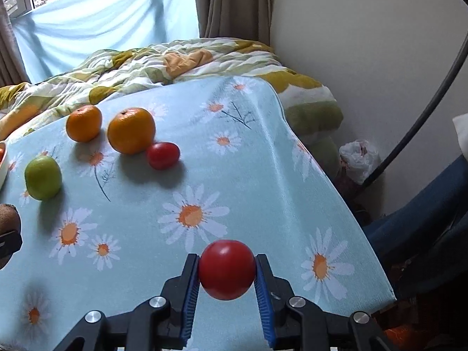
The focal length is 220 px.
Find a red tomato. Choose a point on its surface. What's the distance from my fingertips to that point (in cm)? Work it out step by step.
Where the fingertips would meet: pixel (226, 266), depth ~ 12.9 cm
Red tomato: pixel (227, 262), depth ~ 10.2 cm
Ahead = object depth - fingertip depth = 10.2 - 12.9 = -2.7 cm
Right of the fingertips ~ 0.0 cm
Down from the fingertips ~ -1.0 cm
Straight-line distance = sqrt(ahead**2 + right**2 + down**2) = sqrt((-2.7)**2 + 0.0**2 + (-1.0)**2) = 2.9 cm
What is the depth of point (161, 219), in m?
0.192
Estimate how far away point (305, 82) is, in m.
0.455
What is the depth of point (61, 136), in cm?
27.1
